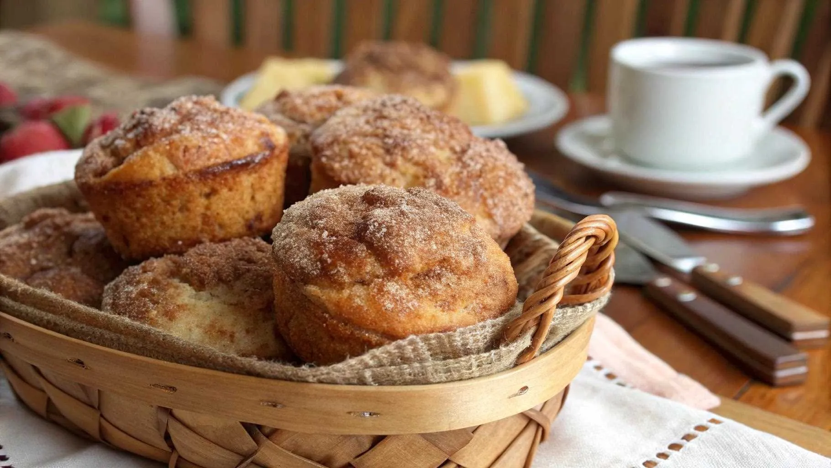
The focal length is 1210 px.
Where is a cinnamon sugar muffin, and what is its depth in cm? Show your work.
Pixel: (381, 270)
Edges: (275, 279), (509, 260)
Apparent size = √((509 − 275)² + (279 − 260)²) = 235 px
Real size ≈ 7.9 cm
Depth = focal length × real size / apparent size = 1210 × 7.9 / 235 = 40.7 cm
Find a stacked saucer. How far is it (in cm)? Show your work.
Pixel: (683, 183)
Edges: (558, 148), (800, 170)
Apparent size = √((800 − 558)² + (170 − 148)²) = 243 px
Real size ≈ 13.3 cm
Depth = focal length × real size / apparent size = 1210 × 13.3 / 243 = 66.2 cm
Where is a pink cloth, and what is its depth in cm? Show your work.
Pixel: (643, 367)
Edges: (591, 335), (715, 406)
Apparent size = √((715 − 591)² + (406 − 335)²) = 143 px
Real size ≈ 5.7 cm
Depth = focal length × real size / apparent size = 1210 × 5.7 / 143 = 48.2 cm
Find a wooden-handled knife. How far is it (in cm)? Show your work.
Pixel: (715, 322)
Edges: (615, 256), (804, 379)
Apparent size = √((804 − 615)² + (379 − 256)²) = 225 px
Real size ≈ 9.5 cm
Depth = focal length × real size / apparent size = 1210 × 9.5 / 225 = 51.1 cm
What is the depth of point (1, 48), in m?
0.875
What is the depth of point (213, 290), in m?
0.427
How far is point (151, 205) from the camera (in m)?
0.449
